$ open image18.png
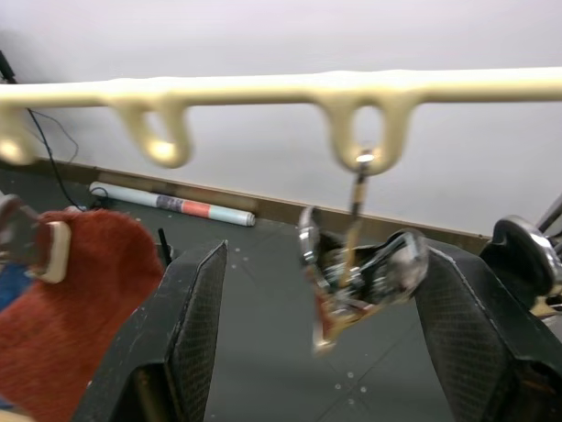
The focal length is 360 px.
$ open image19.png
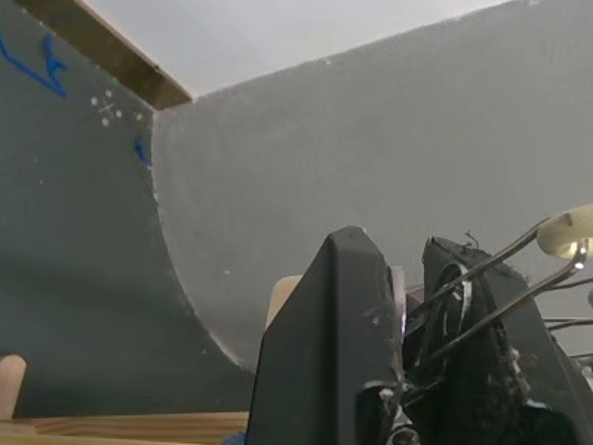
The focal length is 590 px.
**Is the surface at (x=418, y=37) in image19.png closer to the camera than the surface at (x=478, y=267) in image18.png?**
No.

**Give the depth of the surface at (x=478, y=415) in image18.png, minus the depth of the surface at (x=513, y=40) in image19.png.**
-637 millimeters.

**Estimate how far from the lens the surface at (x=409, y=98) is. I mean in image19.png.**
Around 793 millimeters.

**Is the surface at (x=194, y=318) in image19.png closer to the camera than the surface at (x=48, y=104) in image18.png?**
No.

